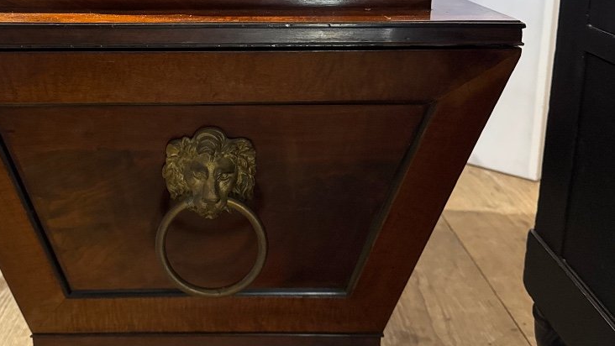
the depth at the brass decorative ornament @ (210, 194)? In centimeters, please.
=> Estimated at 93.3 cm.
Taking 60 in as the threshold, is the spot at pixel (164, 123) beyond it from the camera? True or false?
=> False
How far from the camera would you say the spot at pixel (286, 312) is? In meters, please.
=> Roughly 1.034 m from the viewpoint.
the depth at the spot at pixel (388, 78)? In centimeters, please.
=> Roughly 90.1 cm from the viewpoint.
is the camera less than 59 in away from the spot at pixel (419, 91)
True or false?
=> True
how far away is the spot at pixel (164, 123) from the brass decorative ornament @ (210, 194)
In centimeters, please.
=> That's roughly 8.1 cm.
